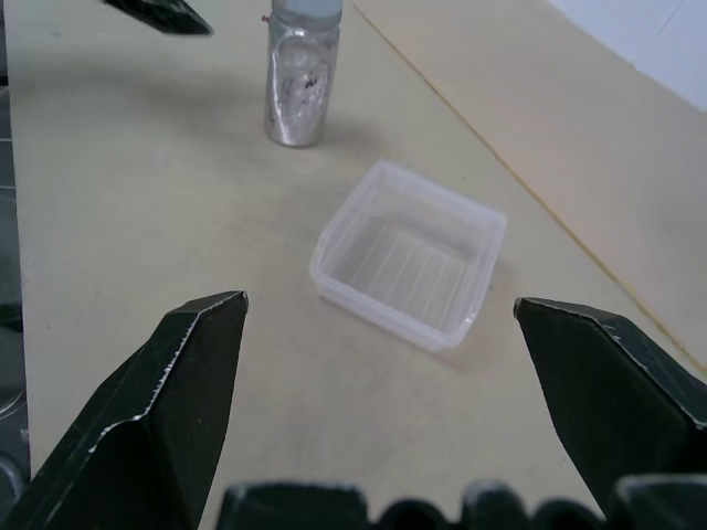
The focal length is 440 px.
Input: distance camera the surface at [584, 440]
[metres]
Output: The depth is 0.078 metres.
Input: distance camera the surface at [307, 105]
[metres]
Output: The depth is 0.347 metres.
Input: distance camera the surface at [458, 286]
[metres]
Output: The depth is 0.313 metres.
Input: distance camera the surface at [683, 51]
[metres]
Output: The depth is 0.612 metres.
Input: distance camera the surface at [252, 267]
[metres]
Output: The depth is 0.290 metres.
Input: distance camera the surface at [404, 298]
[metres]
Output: The depth is 0.297 metres.
